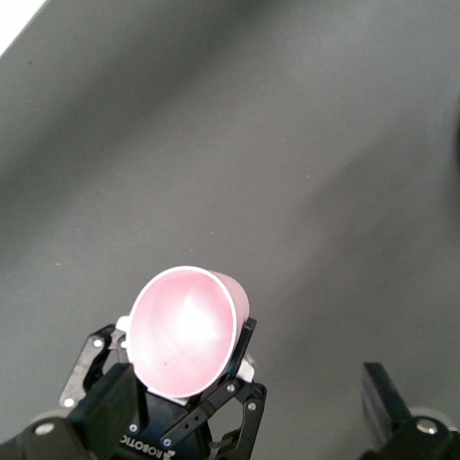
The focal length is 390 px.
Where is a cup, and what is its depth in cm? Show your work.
Location: (185, 332)
Endpoints: (130, 312), (232, 352)
Span in the image = sqrt((232 - 130)^2 + (352 - 312)^2) = 110 px
Actual span: about 7.4 cm
Depth = focal length * actual span / span in the image = 390 * 7.4 / 110 = 26.2 cm
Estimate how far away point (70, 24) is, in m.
0.514
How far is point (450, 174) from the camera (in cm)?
56.0
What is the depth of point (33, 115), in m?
0.541
